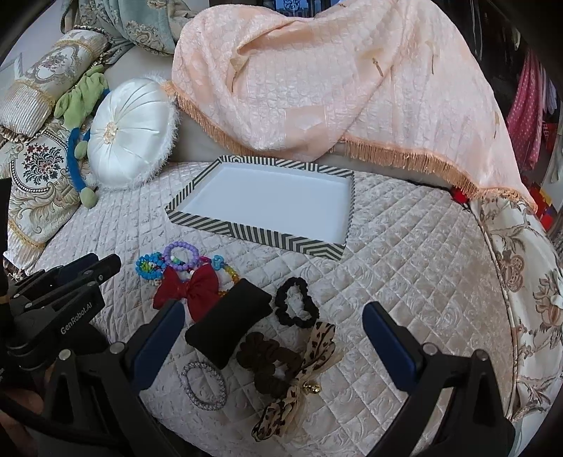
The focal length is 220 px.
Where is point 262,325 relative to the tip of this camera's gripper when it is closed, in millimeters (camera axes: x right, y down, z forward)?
(-13, 68, 122)

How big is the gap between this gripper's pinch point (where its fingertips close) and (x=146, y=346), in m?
0.080

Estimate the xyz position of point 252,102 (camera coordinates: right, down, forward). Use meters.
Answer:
(-0.050, -0.357, 0.474)

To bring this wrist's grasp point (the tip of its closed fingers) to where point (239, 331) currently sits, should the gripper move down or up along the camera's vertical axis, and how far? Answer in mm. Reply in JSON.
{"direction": "down", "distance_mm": 66}

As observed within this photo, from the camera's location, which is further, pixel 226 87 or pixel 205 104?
pixel 205 104

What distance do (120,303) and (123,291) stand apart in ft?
0.076

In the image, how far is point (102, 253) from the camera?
356 mm

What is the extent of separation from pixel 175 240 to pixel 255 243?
15.1cm

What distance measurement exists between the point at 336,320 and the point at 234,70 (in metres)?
0.588

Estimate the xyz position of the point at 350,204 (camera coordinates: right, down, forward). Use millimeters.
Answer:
(151, -69, 388)

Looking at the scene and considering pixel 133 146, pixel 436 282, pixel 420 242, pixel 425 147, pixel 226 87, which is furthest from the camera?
pixel 133 146

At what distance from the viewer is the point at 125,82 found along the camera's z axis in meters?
0.417

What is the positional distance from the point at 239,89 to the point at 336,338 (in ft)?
1.954

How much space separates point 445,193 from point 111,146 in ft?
3.233

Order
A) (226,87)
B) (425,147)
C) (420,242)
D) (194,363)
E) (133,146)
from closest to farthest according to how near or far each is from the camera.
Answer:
1. (194,363)
2. (420,242)
3. (425,147)
4. (226,87)
5. (133,146)

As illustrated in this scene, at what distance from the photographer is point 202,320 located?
0.734ft

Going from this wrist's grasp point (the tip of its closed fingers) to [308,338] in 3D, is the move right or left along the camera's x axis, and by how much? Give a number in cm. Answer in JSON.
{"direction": "right", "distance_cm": 4.2}

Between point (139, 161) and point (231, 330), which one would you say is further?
point (139, 161)

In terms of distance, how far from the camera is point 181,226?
394 millimetres

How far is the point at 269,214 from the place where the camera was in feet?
1.295

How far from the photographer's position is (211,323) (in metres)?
0.220

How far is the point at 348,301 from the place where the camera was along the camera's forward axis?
267 millimetres

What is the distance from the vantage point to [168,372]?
0.683 feet

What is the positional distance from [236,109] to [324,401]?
22.35 inches

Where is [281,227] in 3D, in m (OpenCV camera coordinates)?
(0.016, -0.021, 0.368)

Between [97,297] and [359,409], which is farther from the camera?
[359,409]

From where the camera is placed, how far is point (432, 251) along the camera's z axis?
307 mm
